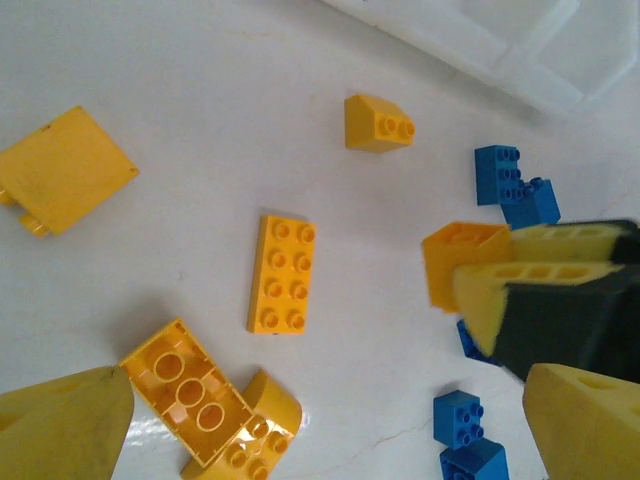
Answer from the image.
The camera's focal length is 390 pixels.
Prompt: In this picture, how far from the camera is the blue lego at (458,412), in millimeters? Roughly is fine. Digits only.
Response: 285

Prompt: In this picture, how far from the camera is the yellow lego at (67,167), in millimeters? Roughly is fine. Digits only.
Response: 141

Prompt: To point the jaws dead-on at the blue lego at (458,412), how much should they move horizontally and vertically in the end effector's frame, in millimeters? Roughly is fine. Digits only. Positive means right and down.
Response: 98, 165

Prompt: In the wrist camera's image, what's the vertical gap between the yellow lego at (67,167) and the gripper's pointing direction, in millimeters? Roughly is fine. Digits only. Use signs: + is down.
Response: -34

